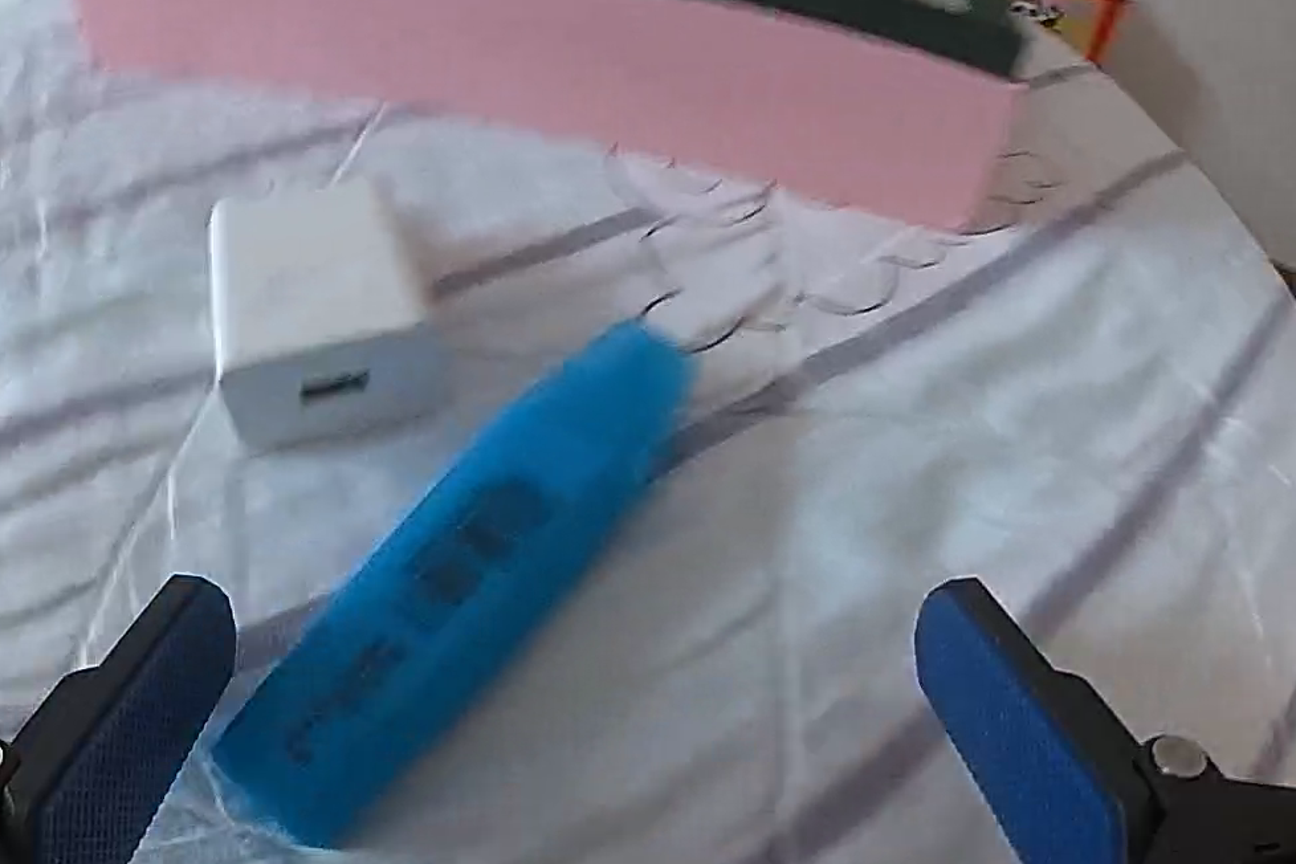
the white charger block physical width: 3.8 centimeters.
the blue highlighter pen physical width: 2.5 centimeters.
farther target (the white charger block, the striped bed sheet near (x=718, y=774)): The white charger block.
